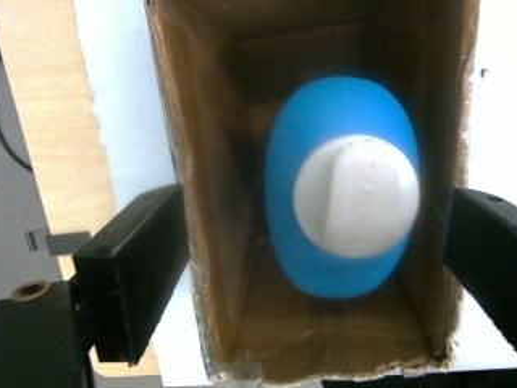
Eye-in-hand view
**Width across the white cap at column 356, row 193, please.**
3.1 centimetres

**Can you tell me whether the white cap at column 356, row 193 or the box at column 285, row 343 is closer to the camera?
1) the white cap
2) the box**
1

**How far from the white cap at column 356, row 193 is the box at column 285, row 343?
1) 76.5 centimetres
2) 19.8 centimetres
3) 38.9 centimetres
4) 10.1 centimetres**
4

